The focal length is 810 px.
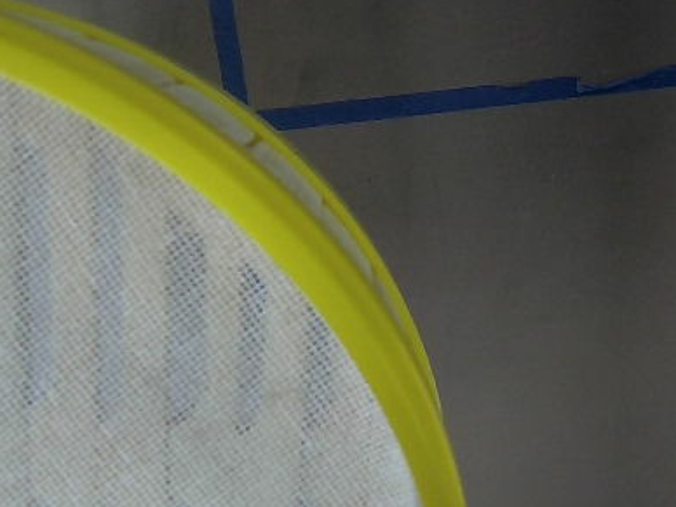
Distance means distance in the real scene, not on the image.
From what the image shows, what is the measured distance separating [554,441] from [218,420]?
11.30 inches

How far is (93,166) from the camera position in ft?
0.495

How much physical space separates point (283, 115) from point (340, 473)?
0.772 feet

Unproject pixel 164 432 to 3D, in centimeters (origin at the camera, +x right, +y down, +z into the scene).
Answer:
(-3.5, 3.7, 16.7)

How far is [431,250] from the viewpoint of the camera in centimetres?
38.1

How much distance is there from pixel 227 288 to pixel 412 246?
0.772 ft

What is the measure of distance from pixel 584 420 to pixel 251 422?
28.7 cm

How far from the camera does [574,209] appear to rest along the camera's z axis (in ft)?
1.227

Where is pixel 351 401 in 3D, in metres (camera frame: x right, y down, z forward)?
(0.002, 0.028, 0.150)

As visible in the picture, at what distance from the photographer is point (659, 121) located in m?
0.362

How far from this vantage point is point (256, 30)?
356mm

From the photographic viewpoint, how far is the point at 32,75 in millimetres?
114

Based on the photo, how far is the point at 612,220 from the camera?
0.375m

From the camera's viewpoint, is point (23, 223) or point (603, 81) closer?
point (23, 223)

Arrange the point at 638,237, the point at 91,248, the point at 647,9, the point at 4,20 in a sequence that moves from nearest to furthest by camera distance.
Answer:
the point at 4,20
the point at 91,248
the point at 647,9
the point at 638,237

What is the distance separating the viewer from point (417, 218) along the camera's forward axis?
1.236 ft

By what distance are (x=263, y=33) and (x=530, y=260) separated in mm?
161

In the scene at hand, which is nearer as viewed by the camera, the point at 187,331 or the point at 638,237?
the point at 187,331

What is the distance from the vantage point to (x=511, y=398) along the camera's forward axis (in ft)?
1.314

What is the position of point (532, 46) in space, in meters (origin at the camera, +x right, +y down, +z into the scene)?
(0.086, -0.092, 0.355)

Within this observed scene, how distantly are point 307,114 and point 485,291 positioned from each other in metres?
0.119

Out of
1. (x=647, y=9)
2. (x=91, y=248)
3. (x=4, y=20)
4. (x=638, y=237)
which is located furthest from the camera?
(x=638, y=237)

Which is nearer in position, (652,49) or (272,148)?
(272,148)
